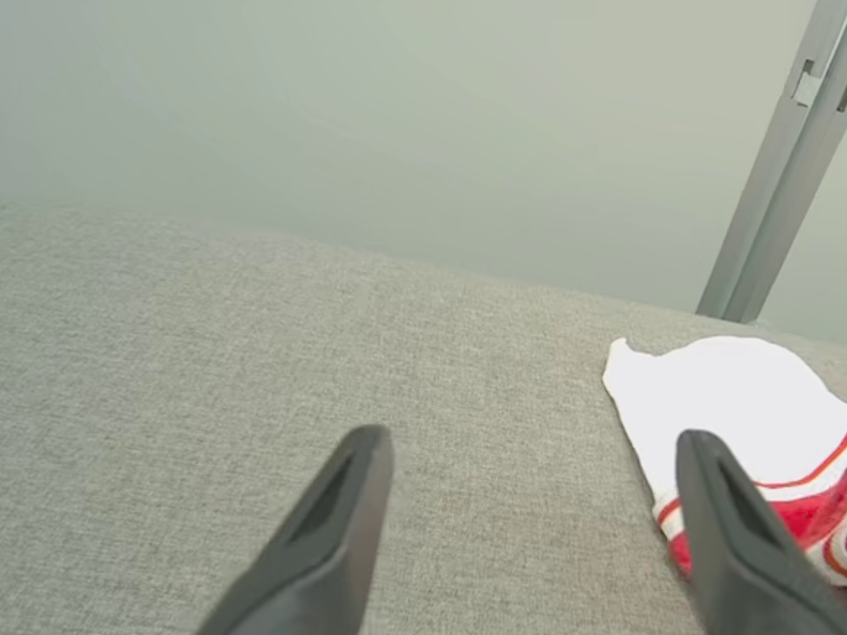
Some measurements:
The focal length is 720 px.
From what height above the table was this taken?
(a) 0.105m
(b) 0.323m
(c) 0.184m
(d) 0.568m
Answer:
(c) 0.184m
